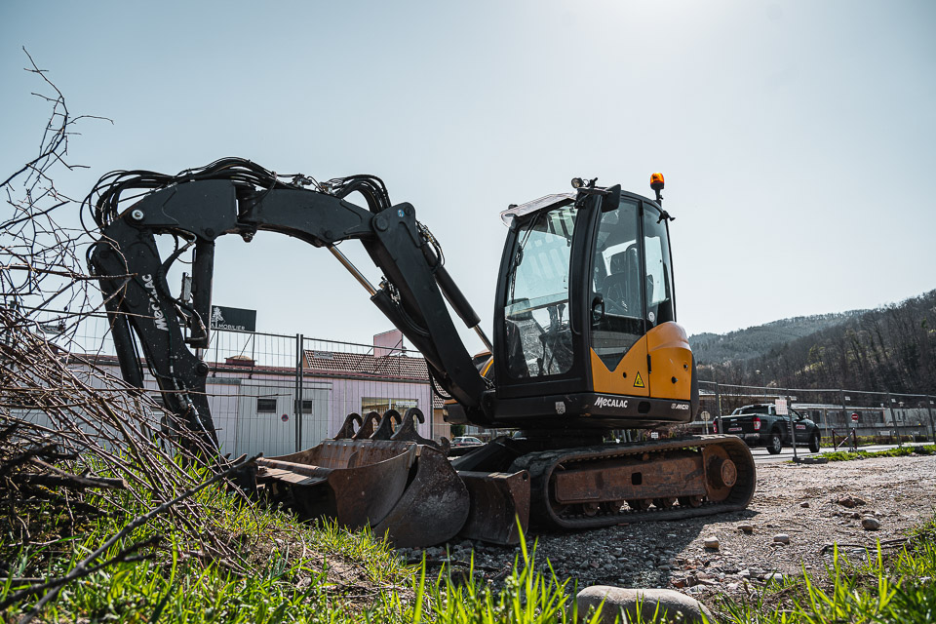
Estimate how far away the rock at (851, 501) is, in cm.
629.7
